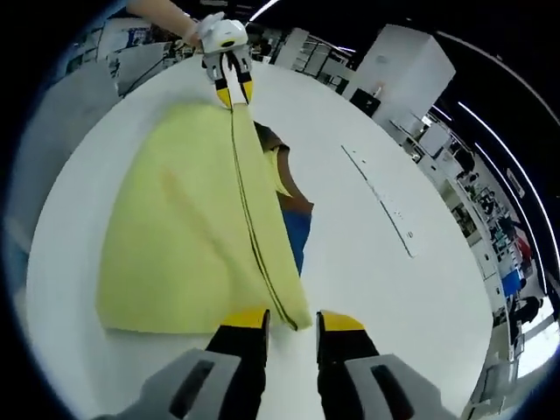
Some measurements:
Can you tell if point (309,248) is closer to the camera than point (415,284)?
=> yes
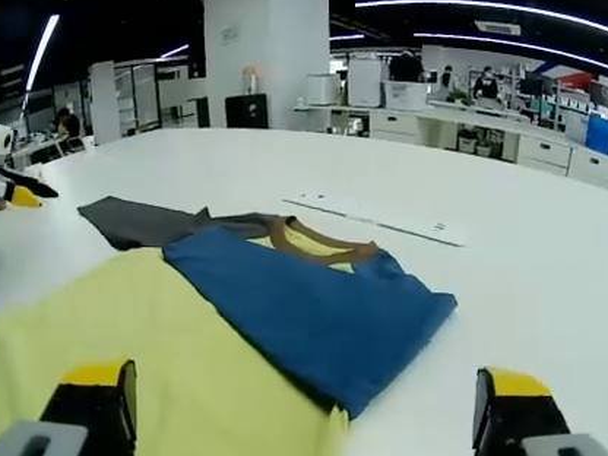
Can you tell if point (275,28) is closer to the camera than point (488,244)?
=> no
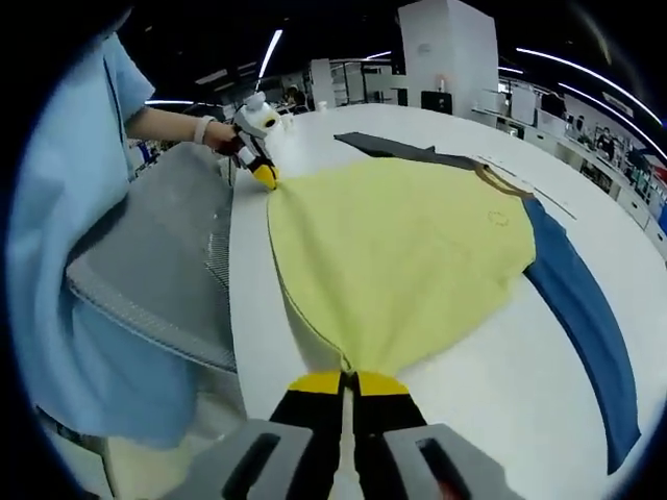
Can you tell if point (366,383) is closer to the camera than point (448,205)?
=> yes
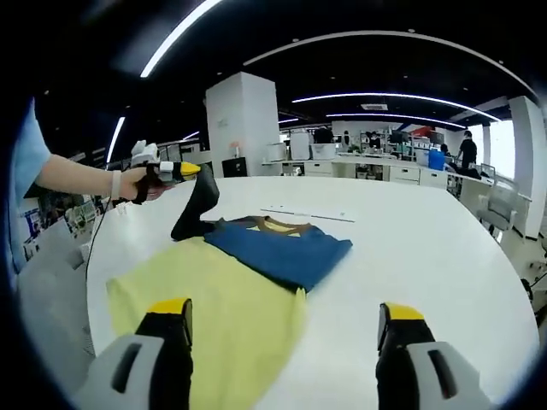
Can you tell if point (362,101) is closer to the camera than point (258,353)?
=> no
